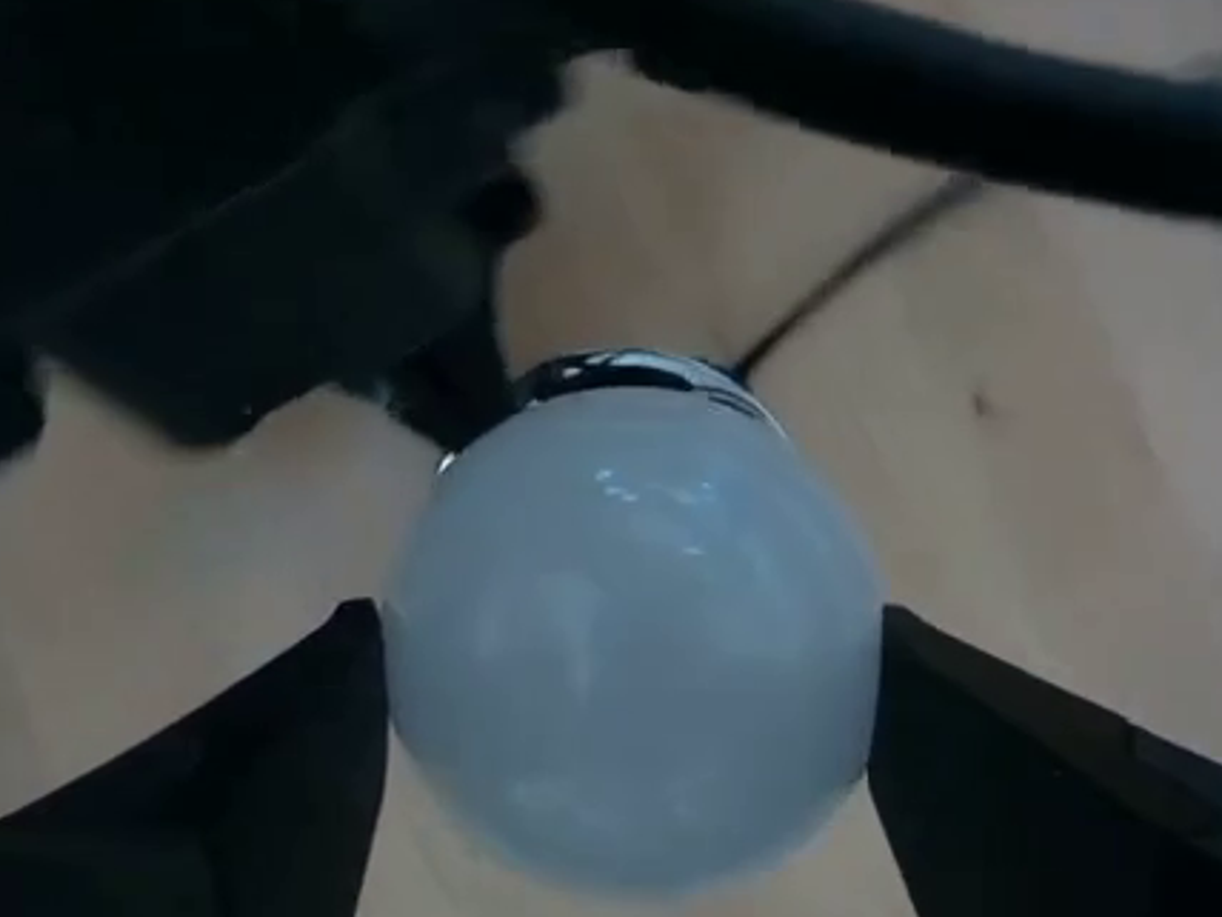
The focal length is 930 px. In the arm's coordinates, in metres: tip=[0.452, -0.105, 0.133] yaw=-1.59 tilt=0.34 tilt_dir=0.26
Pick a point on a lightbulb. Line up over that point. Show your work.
Lightbulb: at (632, 635)
Spot straight below the gripper: (621, 633)
Error right in the image ≈ 0.001 m
Error up in the image ≈ 0.003 m
Image right, in the arm's axes = (cos(yaw), sin(yaw)) = (cos(-1.59), sin(-1.59)) = (-0.019, -1.000)
Image up, in the arm's axes = (-sin(yaw), cos(yaw)) = (1.000, -0.019)
Move = error right × image right + error up × image up = 0.001 × (-0.019, -1.000) + 0.003 × (1.000, -0.019) = (0.003, -0.001) m
New position = tip + move = (0.452, -0.105) + (0.003, -0.001) = (0.455, -0.106) m
Distance to move = √(0.003² + (-0.001)²) = 0.003 m
Lined up already (within 0.02 m)? 0.003 < 0.02, so yes
